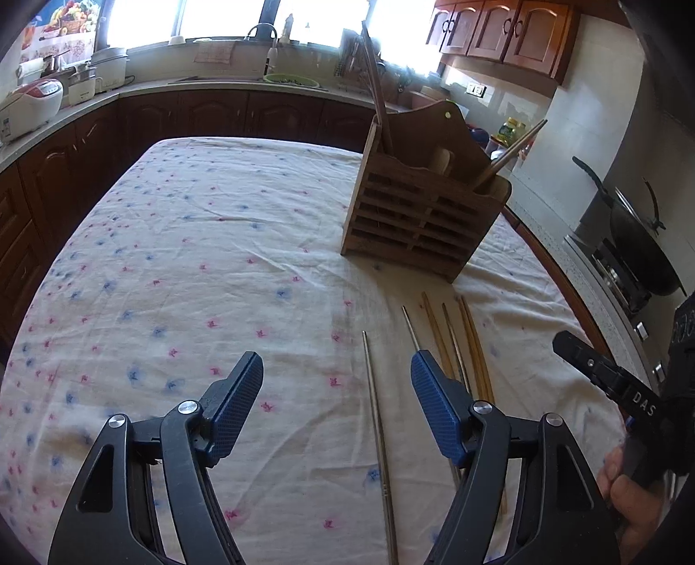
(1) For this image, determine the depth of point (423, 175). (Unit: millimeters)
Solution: 215 millimeters
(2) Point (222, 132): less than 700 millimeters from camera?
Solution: no
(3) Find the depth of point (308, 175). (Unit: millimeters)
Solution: 404 millimeters
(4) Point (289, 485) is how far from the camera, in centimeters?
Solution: 12.7 centimeters
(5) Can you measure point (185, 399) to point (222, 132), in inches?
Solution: 51.2 inches
